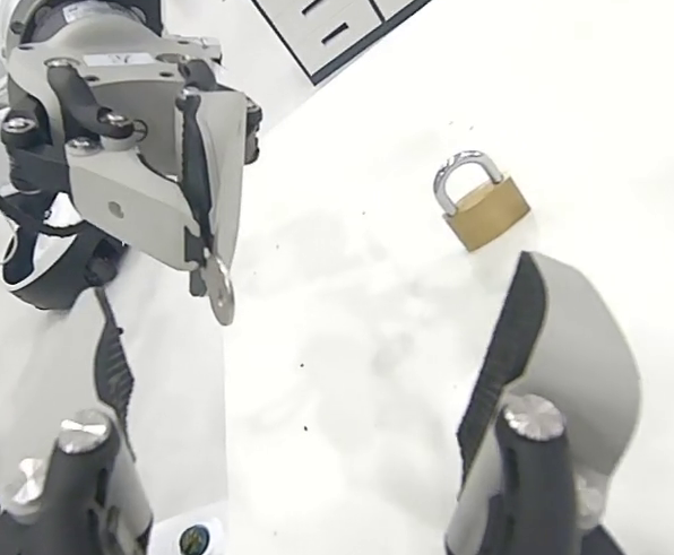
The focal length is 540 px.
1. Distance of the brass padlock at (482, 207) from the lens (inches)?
12.7 inches
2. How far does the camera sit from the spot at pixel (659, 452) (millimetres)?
224 millimetres
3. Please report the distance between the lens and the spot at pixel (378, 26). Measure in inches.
86.4 inches
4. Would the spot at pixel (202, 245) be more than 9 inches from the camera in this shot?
no
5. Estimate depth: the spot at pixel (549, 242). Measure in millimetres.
313 millimetres
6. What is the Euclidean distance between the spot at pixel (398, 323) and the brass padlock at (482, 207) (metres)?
0.084 metres
